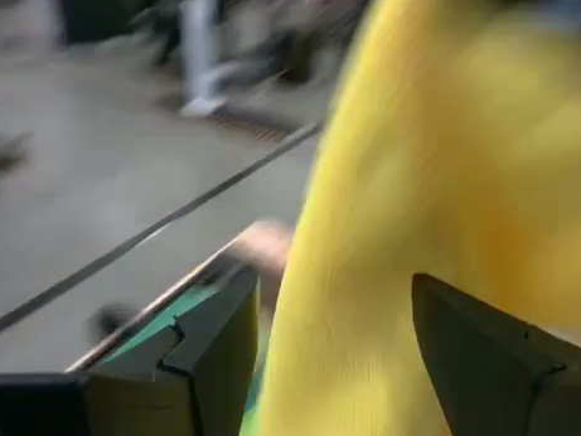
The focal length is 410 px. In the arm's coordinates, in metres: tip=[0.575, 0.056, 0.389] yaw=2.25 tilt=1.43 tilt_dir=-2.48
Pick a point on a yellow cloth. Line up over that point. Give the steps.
Yellow cloth: at (461, 178)
Going straight down, the gripper lands at: (337, 290)
Offset right in the picture ≈ 0.030 m
Offset up in the picture ≈ 0.015 m
Picture right, in the arm's axes = (cos(yaw), sin(yaw)) = (cos(2.25), sin(2.25)) = (-0.628, 0.778)
Picture up, in the arm's axes = (-sin(yaw), cos(yaw)) = (-0.778, -0.628)
Move = offset right × picture right + offset up × picture up = 0.030 × (-0.628, 0.778) + 0.015 × (-0.778, -0.628) = (-0.031, 0.014) m
Target = tip + move = (0.575, 0.056) + (-0.031, 0.014) = (0.544, 0.070) m
Distance to move = √((-0.031)² + 0.014²) = 0.034 m
Lined up to begin with (within 0.02 m)? 0.034 ≥ 0.02, so no
